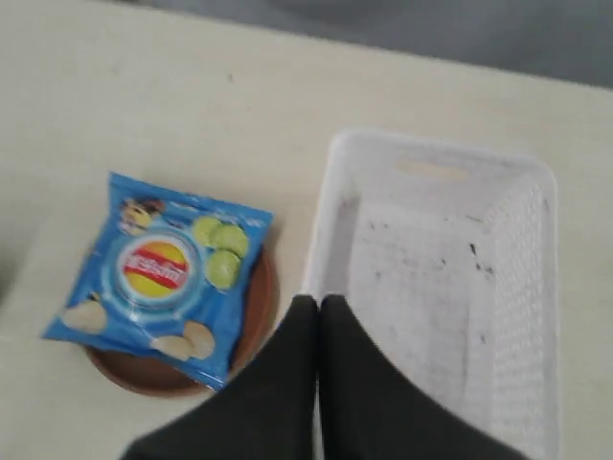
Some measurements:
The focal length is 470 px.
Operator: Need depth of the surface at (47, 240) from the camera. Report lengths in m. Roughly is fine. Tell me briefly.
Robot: That's 0.39 metres.
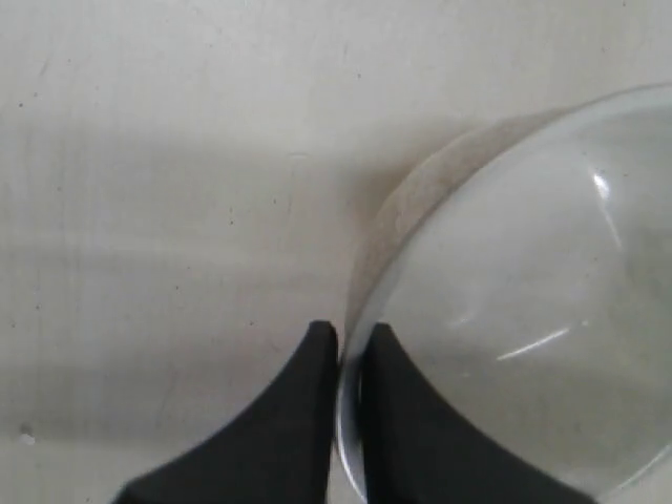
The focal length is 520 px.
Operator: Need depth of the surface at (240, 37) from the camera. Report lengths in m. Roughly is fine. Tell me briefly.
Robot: That's 0.15 metres.
